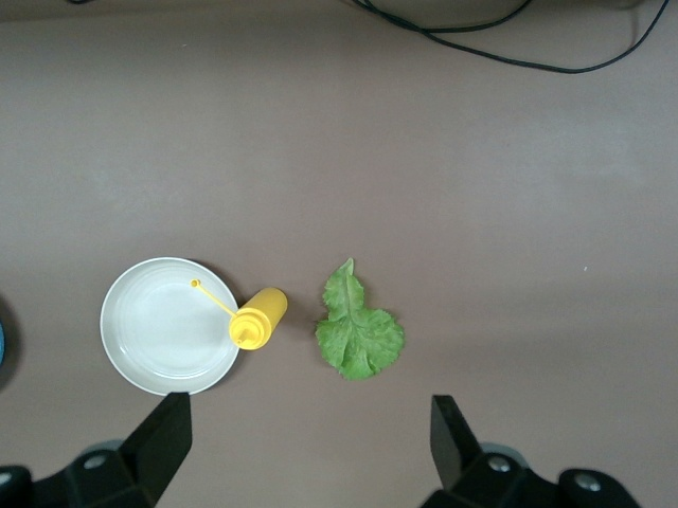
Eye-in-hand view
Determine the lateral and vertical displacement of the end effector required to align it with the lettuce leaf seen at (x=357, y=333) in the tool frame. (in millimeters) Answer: 37 millimeters to the right / 97 millimeters down
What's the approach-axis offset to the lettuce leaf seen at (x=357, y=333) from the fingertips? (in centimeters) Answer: 40.3 centimeters
